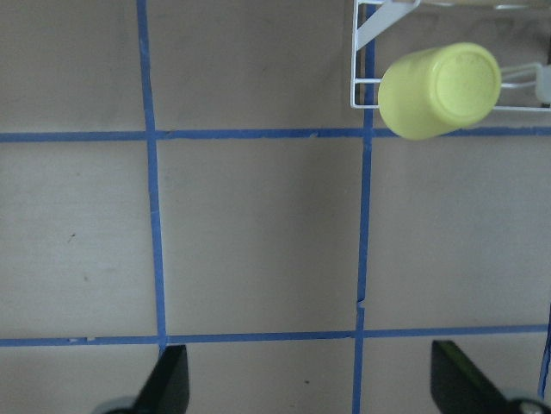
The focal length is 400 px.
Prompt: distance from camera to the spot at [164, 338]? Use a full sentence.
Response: From the lens, the spot at [164, 338] is about 482 mm away.

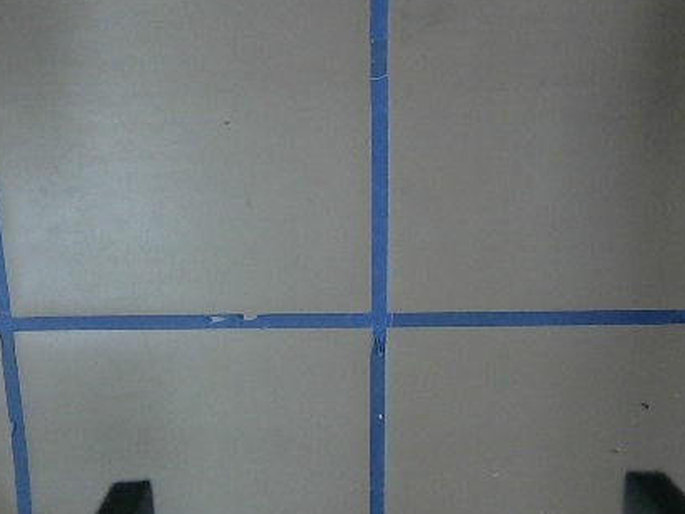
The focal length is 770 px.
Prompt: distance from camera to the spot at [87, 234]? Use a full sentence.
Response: From the lens, the spot at [87, 234] is about 490 mm away.

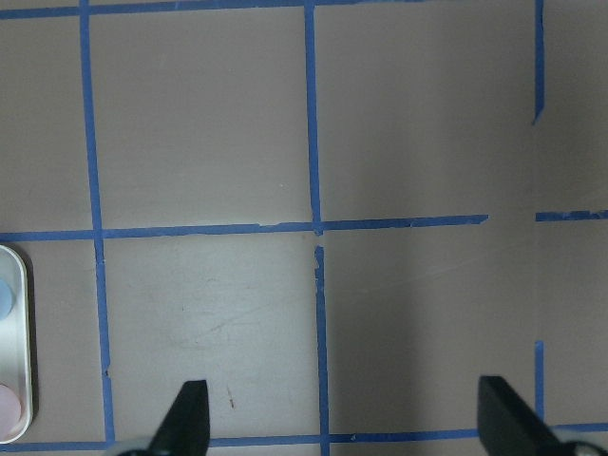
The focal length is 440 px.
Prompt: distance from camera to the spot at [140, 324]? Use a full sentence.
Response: From the lens, the spot at [140, 324] is about 488 mm away.

